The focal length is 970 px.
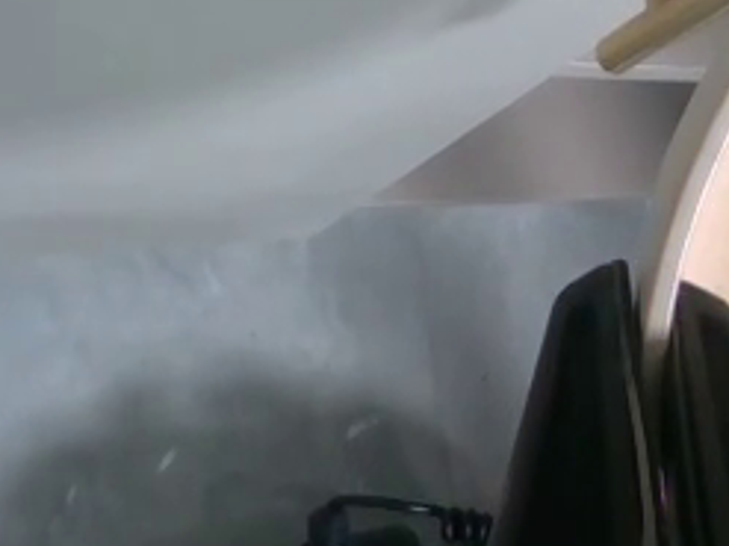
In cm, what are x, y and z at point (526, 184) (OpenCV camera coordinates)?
(12.6, -6.8, 74.0)

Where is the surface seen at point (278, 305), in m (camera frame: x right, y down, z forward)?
(-0.063, 0.027, 0.798)

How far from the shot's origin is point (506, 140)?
2.392 feet

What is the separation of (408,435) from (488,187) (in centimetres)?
22.9

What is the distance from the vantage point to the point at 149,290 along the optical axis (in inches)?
30.26

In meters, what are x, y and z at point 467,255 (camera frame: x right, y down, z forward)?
(0.093, -0.015, 0.852)

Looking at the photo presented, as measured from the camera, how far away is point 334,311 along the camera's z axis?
811 mm

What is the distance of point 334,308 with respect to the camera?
811 millimetres

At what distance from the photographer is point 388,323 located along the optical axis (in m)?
0.824

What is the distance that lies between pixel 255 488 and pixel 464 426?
0.184 m

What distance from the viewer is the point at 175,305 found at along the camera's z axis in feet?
2.537

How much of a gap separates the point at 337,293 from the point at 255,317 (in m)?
0.069

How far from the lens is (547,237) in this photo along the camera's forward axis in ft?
2.888

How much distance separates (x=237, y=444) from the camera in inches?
30.60

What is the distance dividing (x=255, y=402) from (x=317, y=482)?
8.2 cm

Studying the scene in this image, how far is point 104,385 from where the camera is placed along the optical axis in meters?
0.753
